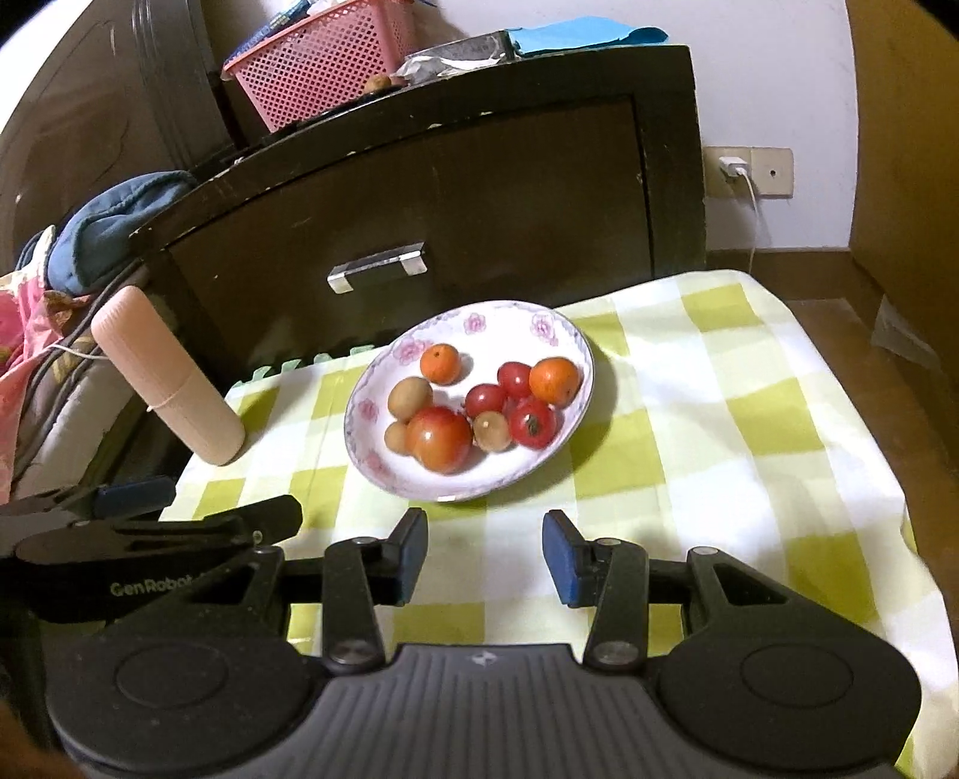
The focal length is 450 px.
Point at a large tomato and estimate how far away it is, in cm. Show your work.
Position in the image: (439, 438)
Edge pixels: (408, 424), (468, 454)
Size in pixels = √((468 - 408)² + (454 - 424)²) = 67 px
Real size ≈ 4.5 cm
Distance from the camera = focal length · real size / size in pixels = 450 · 4.5 / 67 = 30.2 cm
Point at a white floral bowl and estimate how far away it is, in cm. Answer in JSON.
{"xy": [515, 315], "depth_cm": 35.8}
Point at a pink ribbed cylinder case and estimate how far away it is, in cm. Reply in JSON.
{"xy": [164, 383], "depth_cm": 30.8}
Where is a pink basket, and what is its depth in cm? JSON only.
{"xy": [317, 60], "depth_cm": 40.2}
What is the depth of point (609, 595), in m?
0.074
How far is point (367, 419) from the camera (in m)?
0.339
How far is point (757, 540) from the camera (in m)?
0.203
